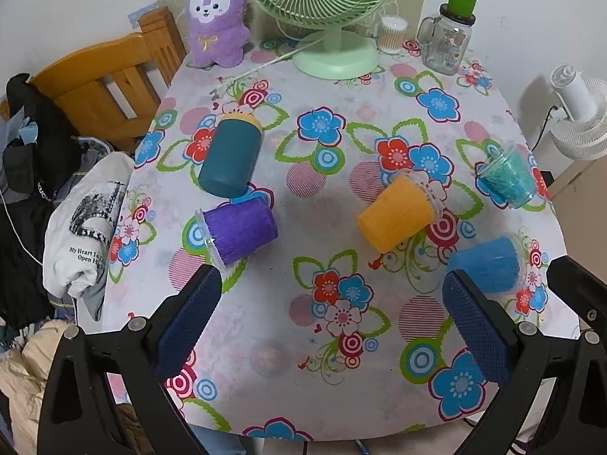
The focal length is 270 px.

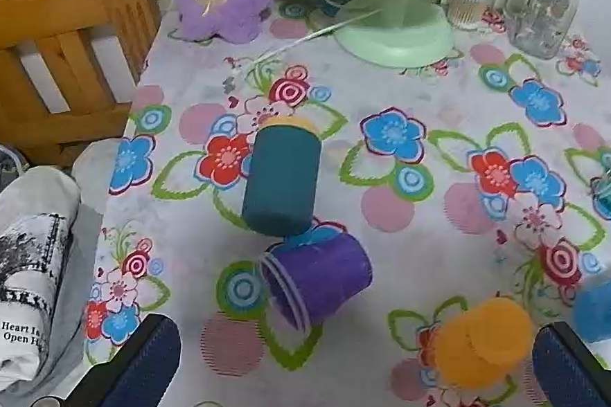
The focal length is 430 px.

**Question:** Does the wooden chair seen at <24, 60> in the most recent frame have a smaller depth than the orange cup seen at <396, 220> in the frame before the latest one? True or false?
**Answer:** False.

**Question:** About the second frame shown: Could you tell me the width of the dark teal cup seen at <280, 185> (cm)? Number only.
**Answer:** 6.4

